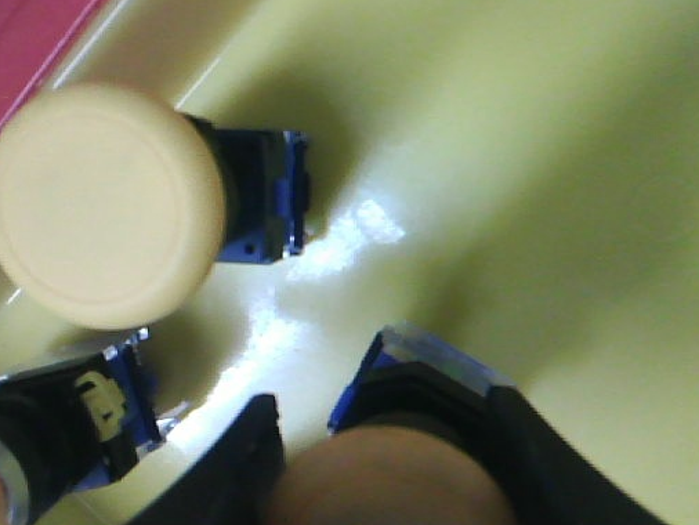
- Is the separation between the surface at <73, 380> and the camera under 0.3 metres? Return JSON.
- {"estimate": true}
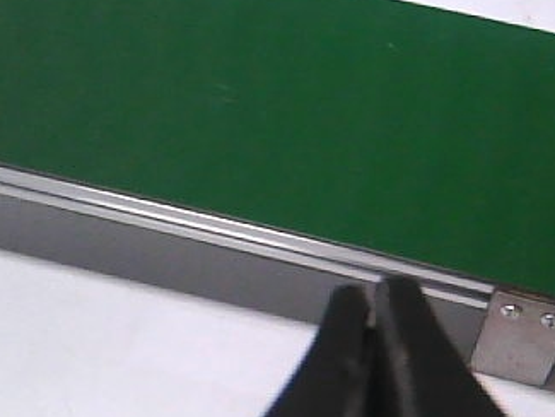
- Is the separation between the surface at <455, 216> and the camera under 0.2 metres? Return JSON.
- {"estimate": false}
